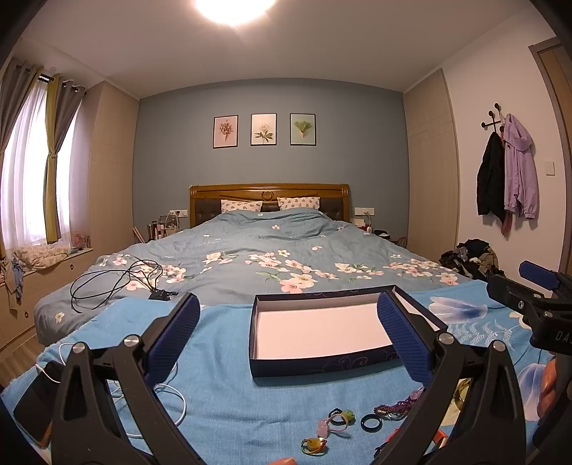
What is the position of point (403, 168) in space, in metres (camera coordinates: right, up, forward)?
(1.476, 0.795, 2.460)

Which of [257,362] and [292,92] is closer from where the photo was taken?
[257,362]

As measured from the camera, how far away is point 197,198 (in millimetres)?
2347

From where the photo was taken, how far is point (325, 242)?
1394 millimetres

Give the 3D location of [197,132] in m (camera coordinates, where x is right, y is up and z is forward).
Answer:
(-1.100, 1.189, 2.313)

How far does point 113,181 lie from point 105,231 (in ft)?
1.972

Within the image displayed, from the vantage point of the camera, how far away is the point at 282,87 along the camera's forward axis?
7.453ft

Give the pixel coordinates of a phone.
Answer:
(34,408)

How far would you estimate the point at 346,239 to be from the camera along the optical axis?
1.524m

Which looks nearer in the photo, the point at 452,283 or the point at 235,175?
the point at 452,283

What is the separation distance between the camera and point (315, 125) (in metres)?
2.355

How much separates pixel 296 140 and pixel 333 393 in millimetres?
2498

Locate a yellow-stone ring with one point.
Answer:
(314, 444)

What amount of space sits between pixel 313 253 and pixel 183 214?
1.905 m

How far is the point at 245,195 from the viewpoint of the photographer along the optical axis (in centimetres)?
234.1

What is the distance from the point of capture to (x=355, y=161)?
243.2 centimetres

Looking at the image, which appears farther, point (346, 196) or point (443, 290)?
point (346, 196)

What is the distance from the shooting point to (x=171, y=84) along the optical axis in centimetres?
203.7

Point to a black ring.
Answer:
[370,422]

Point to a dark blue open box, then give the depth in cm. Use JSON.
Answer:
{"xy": [324, 333], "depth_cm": 33.0}

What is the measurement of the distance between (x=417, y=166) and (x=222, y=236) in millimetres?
2331
